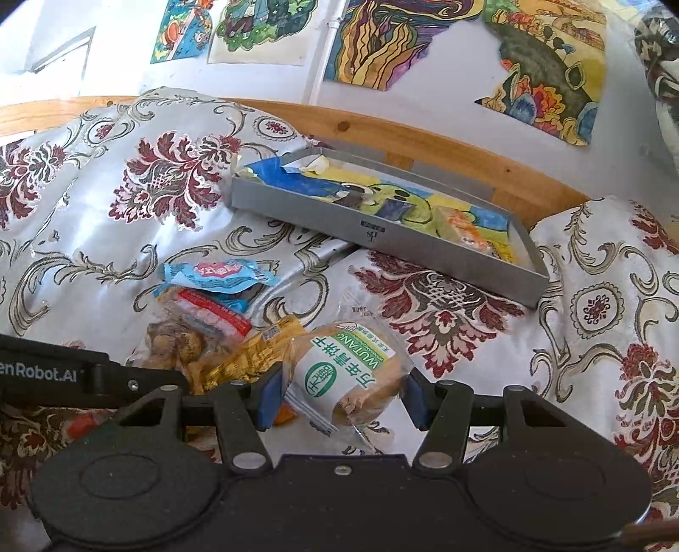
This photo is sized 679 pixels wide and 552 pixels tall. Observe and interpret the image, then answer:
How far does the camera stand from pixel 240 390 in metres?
0.09

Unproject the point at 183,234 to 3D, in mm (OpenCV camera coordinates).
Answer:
(-172, -62, 308)

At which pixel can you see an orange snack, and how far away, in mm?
(461,225), 327 mm

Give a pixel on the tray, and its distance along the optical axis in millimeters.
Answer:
(425, 238), 279 millimeters

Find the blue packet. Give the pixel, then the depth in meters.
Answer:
(219, 274), 0.233 meters

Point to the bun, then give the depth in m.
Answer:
(346, 374), 0.112 m

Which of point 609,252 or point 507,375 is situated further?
point 609,252

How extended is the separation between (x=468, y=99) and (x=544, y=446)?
0.58 metres

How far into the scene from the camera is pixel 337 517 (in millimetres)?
42

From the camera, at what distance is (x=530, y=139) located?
0.45m

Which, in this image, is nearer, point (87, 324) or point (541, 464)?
point (541, 464)

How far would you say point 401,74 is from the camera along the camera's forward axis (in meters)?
0.48

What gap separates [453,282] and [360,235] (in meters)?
0.10

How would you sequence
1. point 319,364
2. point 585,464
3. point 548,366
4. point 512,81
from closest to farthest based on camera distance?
point 585,464
point 319,364
point 548,366
point 512,81

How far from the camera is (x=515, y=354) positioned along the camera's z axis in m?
0.22

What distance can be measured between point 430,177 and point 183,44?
70.9 centimetres

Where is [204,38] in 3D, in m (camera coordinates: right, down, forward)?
(-0.336, -0.615, 0.526)

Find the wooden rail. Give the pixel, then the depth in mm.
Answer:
[425,145], 463 mm

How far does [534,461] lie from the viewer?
5.0 cm

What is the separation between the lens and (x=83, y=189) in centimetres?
24.0

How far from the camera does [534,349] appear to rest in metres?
0.22

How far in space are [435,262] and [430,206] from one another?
0.20 metres
